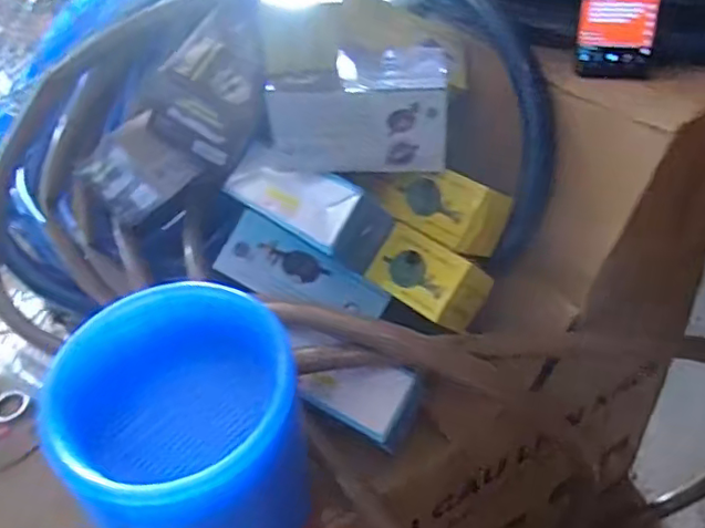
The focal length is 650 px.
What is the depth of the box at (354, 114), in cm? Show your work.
Edge pixels: (265, 106), (448, 106)
Actual size: about 18.4 cm
Size in pixels = 448 - 265 = 183 px
Depth = focal length * actual size / size in pixels = 650 * 18.4 / 183 = 65.4 cm
